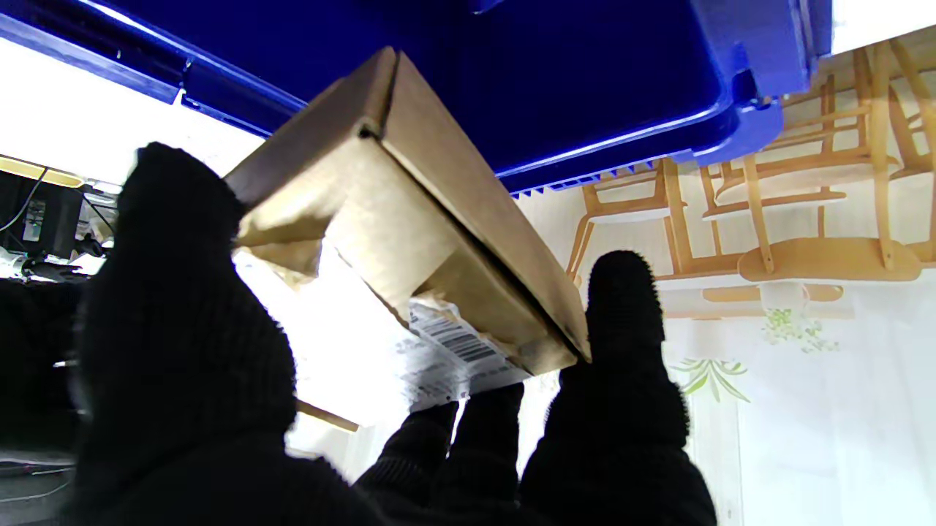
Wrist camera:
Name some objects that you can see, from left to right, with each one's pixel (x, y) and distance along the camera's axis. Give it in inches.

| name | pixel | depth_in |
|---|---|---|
| blue plastic bin | [551, 93] | 9.4 |
| wooden chair | [657, 207] | 24.5 |
| wooden chair | [800, 180] | 20.5 |
| wooden chair | [816, 292] | 18.9 |
| wooden chair | [824, 196] | 20.0 |

